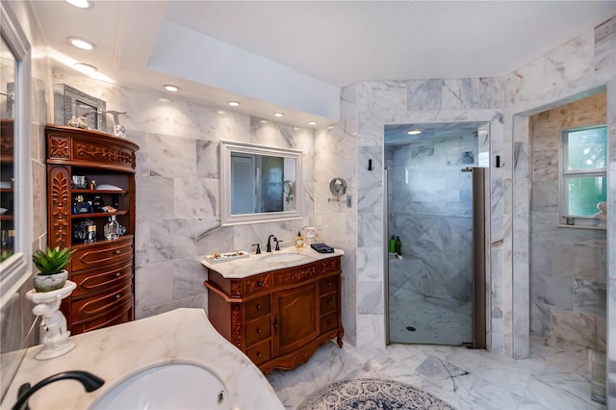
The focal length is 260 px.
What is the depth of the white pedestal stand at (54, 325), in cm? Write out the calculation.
Edges: (50, 290), (50, 359)
Physical span ≈ 25.1 cm
Span in pixels = 359 - 290 = 69 px
Distance from the camera = focal length · physical span / span in pixels = 260 · 25.1 / 69 = 94.6 cm
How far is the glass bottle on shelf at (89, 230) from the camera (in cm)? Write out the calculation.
Edges: (91, 220), (89, 243)
Physical span ≈ 13.5 cm
Span in pixels = √((91 - 89)² + (243 - 220)²) = 23 px
Distance from the camera = focal length · physical span / span in pixels = 260 · 13.5 / 23 = 152.6 cm
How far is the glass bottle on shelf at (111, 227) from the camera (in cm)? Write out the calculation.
Edges: (111, 215), (112, 240)
Physical span ≈ 16.3 cm
Span in pixels = √((112 - 111)² + (240 - 215)²) = 25 px
Distance from the camera = focal length · physical span / span in pixels = 260 · 16.3 / 25 = 169.5 cm
